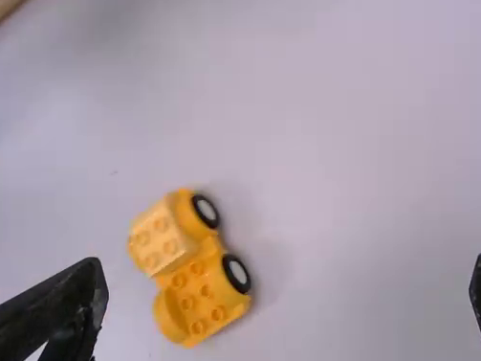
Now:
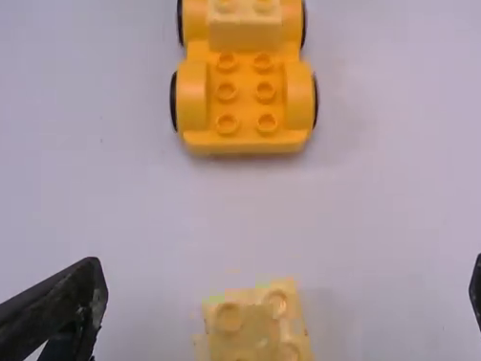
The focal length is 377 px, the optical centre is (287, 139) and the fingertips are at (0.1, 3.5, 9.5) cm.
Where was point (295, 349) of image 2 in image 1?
out of view
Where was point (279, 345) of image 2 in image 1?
out of view
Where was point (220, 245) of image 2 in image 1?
out of view
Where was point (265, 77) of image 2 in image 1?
[202, 277]
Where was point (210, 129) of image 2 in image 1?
[191, 334]
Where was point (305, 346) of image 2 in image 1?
out of view
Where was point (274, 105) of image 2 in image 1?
[215, 298]
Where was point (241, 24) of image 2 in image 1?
[166, 264]
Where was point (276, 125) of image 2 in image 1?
[223, 312]
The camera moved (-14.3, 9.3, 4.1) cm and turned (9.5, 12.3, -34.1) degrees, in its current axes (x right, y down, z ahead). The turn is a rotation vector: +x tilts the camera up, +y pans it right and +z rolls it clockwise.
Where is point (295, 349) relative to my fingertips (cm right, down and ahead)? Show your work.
Match in image 1: out of view, so can't triangulate
Depth by eye ≈ 12.0 cm
Right of the camera = (x − centre x) × depth / focal length = (295 − 287) × 12.0 / 377 = 0.3 cm
Down from the camera = (y − centre y) × depth / focal length = (349 − 139) × 12.0 / 377 = 6.7 cm
Offset = (right, down, depth) − fingertips = (0.3, 6.7, 12.0) − (0.1, 3.5, 9.5) = (0.2, 3.2, 2.5) cm
Is that point where the fingertips would close? no
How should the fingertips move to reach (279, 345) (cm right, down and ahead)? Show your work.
Match in image 1: out of view, so can't triangulate
Depth by eye ≈ 12.0 cm
Right of the camera = (x − centre x) × depth / focal length = (279 − 287) × 12.0 / 377 = -0.3 cm
Down from the camera = (y − centre y) × depth / focal length = (345 − 139) × 12.0 / 377 = 6.6 cm
Offset = (right, down, depth) − fingertips = (-0.3, 6.6, 12.0) − (0.1, 3.5, 9.5) = (-0.4, 3.1, 2.5) cm
Is that point where the fingertips would close? no
